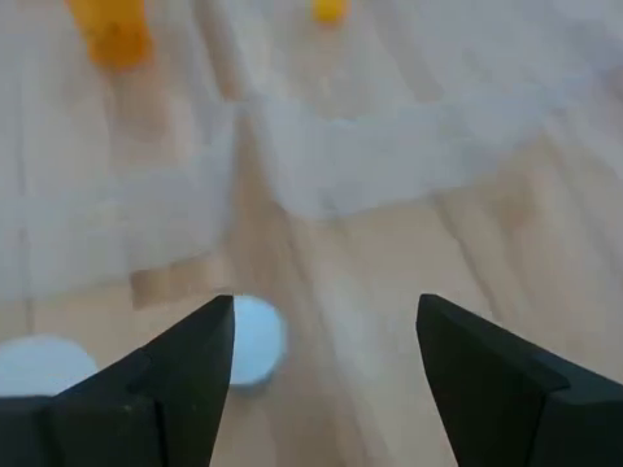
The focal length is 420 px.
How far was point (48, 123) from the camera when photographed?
22.0cm

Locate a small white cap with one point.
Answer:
(251, 340)

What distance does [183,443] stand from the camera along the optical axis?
0.227ft

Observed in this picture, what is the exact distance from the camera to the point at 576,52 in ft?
0.956

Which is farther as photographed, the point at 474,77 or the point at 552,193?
the point at 474,77

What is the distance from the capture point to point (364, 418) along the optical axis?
17.2cm

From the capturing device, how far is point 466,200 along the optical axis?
0.746 feet

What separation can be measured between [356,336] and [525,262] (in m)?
0.094

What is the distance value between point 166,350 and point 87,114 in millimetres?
204

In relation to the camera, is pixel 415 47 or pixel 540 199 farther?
pixel 415 47

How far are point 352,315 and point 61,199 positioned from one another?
154 millimetres

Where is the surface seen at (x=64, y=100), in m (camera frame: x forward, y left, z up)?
(0.229, 0.142, 0.077)

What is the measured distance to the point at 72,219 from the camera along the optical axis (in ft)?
0.645

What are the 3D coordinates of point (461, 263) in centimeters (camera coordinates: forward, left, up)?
(21.0, -7.2, -1.5)

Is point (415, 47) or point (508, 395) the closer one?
point (508, 395)

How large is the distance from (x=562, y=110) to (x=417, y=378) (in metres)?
0.191

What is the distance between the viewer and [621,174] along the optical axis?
247mm

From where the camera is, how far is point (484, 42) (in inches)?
11.32
